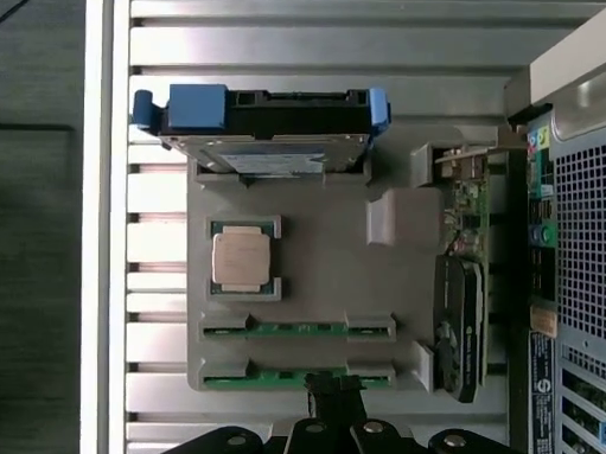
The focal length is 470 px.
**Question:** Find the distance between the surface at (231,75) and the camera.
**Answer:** 0.374 meters

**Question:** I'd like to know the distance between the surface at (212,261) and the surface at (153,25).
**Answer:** 0.200 meters

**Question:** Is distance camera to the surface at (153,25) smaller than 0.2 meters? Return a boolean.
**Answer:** false

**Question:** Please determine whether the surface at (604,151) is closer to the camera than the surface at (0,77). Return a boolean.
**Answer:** true

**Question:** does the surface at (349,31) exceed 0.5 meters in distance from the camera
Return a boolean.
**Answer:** false

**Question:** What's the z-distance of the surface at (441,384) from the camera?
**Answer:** 0.324 meters

